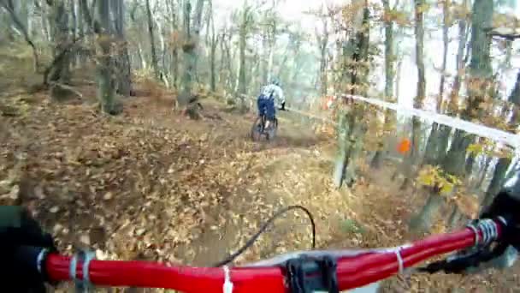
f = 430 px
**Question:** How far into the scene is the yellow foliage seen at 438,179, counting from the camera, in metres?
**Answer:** approximately 4.77 meters

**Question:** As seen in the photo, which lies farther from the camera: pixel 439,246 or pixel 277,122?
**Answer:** pixel 277,122

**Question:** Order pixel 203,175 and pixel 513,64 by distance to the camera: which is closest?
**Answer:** pixel 203,175

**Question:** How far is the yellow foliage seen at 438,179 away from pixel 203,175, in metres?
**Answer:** approximately 2.67 meters

